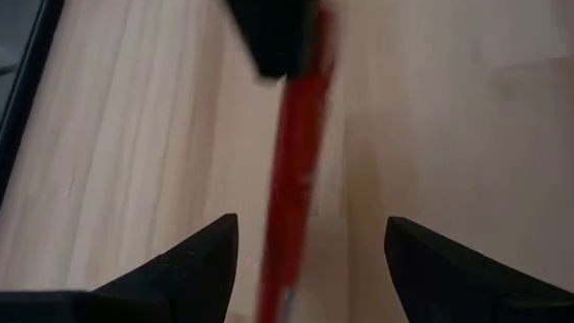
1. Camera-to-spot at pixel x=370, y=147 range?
9.0 inches
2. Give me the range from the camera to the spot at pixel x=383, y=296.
7.5 inches
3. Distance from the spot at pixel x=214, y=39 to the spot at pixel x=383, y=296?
10.6 inches
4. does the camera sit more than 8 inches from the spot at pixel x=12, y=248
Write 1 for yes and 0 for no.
1
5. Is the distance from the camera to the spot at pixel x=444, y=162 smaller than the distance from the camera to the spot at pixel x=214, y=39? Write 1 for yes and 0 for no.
1
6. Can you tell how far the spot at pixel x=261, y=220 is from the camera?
9.3 inches
